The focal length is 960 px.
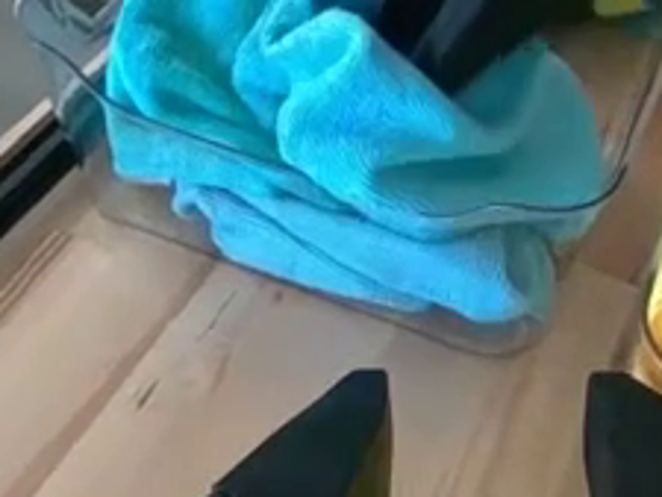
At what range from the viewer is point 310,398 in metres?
0.401

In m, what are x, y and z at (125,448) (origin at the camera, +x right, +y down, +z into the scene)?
(-0.081, 0.079, 0.386)

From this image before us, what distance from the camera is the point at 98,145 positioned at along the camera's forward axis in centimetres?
46.2

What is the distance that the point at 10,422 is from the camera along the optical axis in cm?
39.5

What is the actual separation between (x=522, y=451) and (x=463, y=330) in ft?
0.206

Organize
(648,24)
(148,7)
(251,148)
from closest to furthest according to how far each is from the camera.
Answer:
1. (251,148)
2. (148,7)
3. (648,24)

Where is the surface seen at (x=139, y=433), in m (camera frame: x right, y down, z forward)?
(-0.076, 0.074, 0.390)

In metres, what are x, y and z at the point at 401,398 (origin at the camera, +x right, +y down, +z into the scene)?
(0.030, 0.063, 0.400)

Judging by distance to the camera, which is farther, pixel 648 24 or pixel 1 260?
pixel 648 24

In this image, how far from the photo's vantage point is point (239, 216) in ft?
1.330

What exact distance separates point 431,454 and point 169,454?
0.104 metres

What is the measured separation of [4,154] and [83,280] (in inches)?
3.44

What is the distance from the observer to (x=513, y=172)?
1.207 feet

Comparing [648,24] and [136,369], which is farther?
[648,24]

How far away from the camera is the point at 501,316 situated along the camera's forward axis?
0.379 m

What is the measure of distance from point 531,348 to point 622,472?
33.7 centimetres

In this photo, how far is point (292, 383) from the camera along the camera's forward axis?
0.405 meters

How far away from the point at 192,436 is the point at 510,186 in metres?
0.162

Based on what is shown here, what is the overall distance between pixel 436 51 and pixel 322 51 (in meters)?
0.042

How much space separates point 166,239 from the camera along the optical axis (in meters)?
0.458

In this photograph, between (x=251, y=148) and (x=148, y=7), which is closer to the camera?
(x=251, y=148)

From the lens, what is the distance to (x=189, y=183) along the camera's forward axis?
41.7cm

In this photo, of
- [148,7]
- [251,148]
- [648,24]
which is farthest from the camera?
[648,24]
